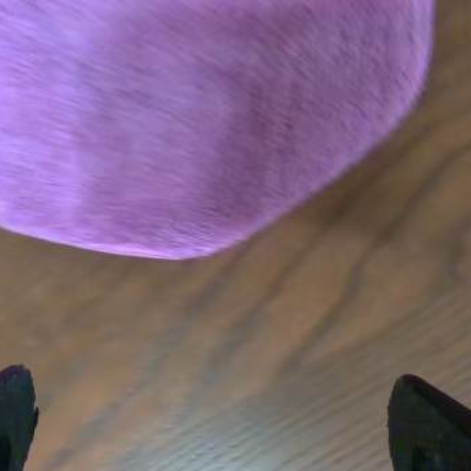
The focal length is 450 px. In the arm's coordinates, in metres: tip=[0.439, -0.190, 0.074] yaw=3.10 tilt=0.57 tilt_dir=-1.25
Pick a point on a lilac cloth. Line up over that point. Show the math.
Lilac cloth: pixel (126, 125)
Spot straight below the gripper: (256, 352)
Error right in the picture: about -0.046 m
Error up in the picture: about 0.086 m
Picture right, in the arm's axes = (cos(yaw), sin(yaw)) = (cos(3.10), sin(3.10)) = (-0.999, 0.042)
Picture up, in the arm's axes = (-sin(yaw), cos(yaw)) = (-0.042, -0.999)
Move = error right * picture right + error up * picture up = -0.046 * (-0.999, 0.042) + 0.086 * (-0.042, -0.999) = (0.042, -0.088) m
New position = tip + move = (0.439, -0.190) + (0.042, -0.088) = (0.481, -0.278) m
Length of the move = sqrt(0.042^2 + (-0.088)^2) = 0.098 m
Lined up before moving (within 0.02 m)? 0.098 >= 0.02, so no
